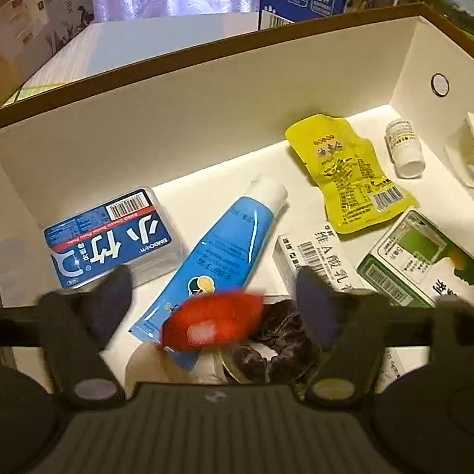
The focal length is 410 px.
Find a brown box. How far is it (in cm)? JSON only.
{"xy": [205, 48], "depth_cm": 22.1}
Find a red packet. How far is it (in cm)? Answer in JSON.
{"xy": [213, 322], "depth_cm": 20.5}
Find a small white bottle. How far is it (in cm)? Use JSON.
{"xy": [404, 148], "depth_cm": 30.0}
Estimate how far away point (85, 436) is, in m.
0.049
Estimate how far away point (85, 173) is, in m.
0.248
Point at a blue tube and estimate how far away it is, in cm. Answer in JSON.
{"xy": [221, 244], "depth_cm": 25.3}
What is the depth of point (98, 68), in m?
0.390
